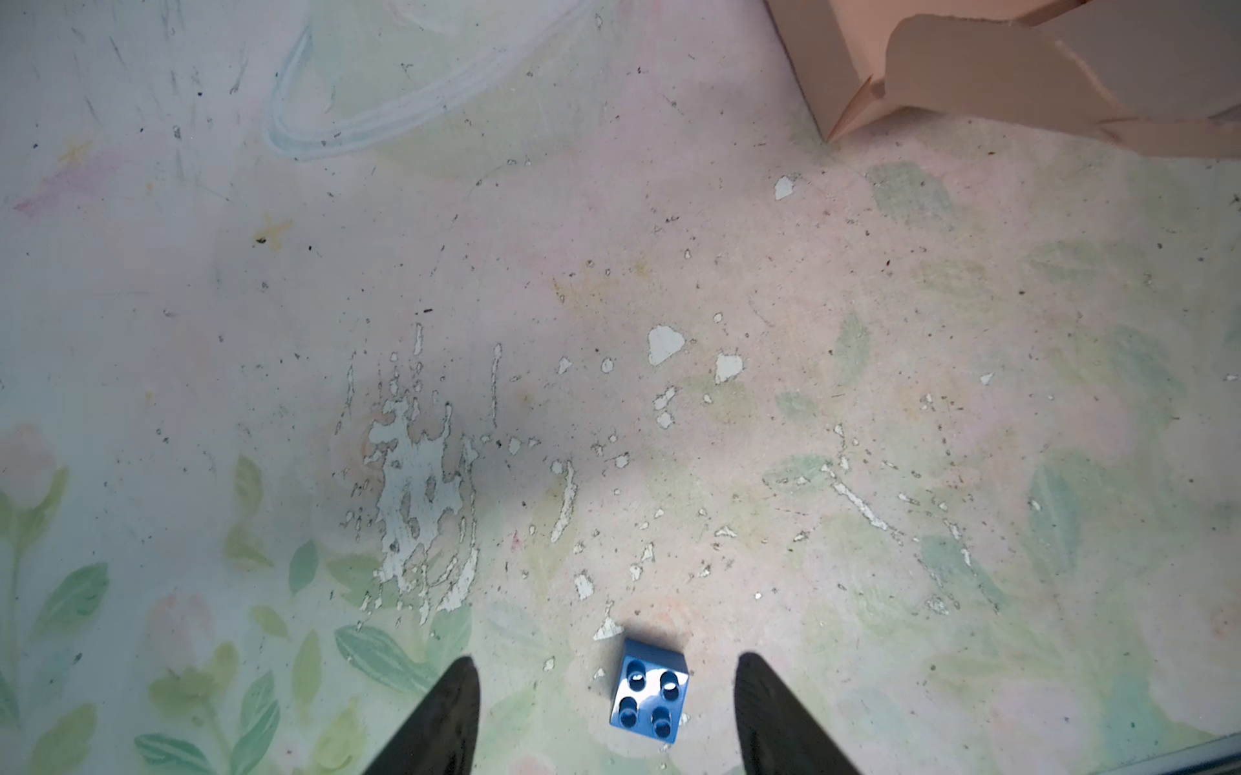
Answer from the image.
Input: What sign is the box near (1118, 71)'s horizontal offset from centre if rightward counts as positive, negative or positive?
Output: positive
Input: Suppose you stand behind the camera facing the same way. Which shoulder, right or left, is the box near (1118, 71) closer to?
Output: right
